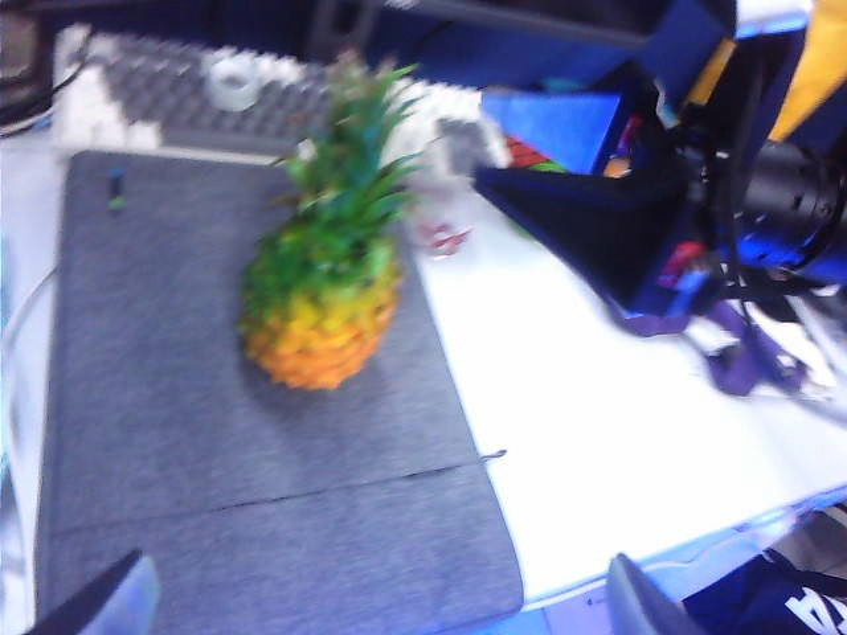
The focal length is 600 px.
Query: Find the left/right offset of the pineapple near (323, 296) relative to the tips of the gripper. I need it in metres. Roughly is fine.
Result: 0.06 to the left
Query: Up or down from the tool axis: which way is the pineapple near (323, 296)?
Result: down
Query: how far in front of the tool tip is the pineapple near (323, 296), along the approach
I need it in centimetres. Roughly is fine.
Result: 26
